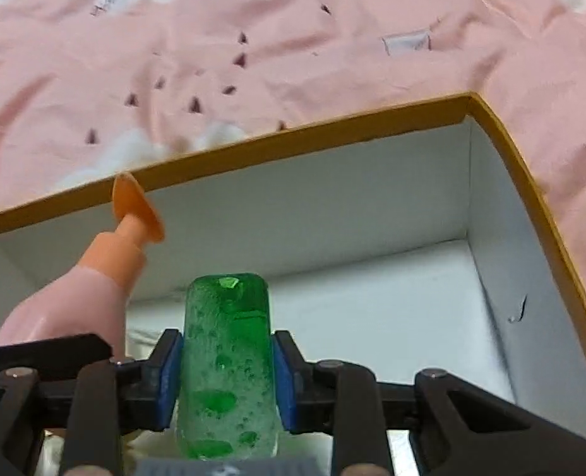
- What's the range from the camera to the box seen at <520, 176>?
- about 189 millimeters
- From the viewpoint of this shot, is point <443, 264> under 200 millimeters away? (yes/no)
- no
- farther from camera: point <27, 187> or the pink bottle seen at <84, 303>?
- point <27, 187>
